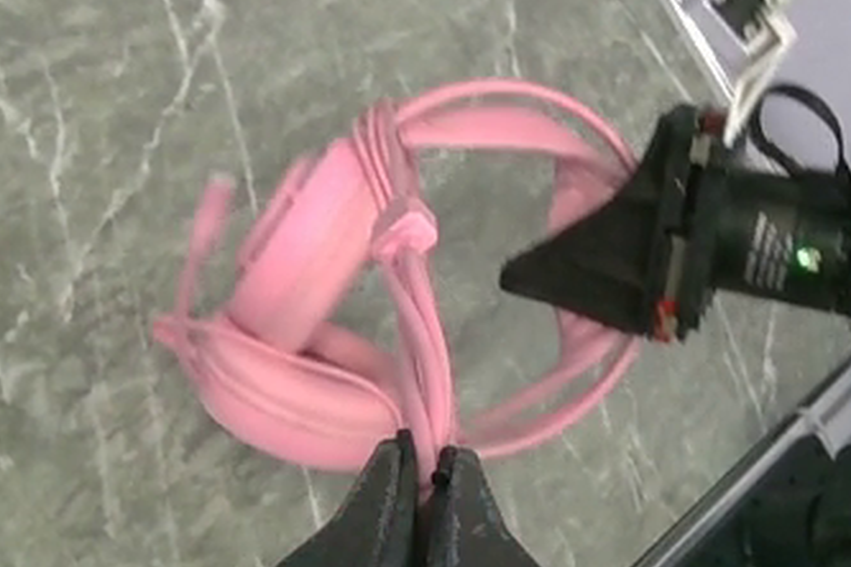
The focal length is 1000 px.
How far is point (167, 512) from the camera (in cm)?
50.8
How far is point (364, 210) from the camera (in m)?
0.440
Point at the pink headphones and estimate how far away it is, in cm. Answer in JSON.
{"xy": [284, 379], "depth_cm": 44.3}
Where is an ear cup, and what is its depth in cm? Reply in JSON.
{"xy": [302, 259], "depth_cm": 44.0}
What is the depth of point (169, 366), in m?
0.528
